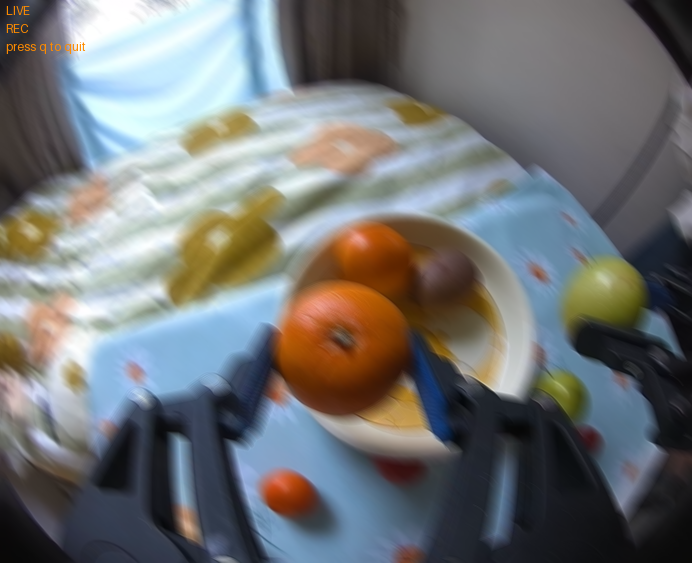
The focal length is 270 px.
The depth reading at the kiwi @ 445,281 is 0.190 meters.
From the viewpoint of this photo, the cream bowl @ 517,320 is 0.185 meters away.
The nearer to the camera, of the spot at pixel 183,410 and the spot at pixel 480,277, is the spot at pixel 183,410.
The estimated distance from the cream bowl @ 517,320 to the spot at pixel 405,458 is 0.141 meters.
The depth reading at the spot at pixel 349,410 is 0.085 meters.
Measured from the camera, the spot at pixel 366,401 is 0.084 meters away.
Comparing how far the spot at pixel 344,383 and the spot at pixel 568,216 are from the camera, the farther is the spot at pixel 568,216.
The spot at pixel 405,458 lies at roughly 0.125 meters from the camera.
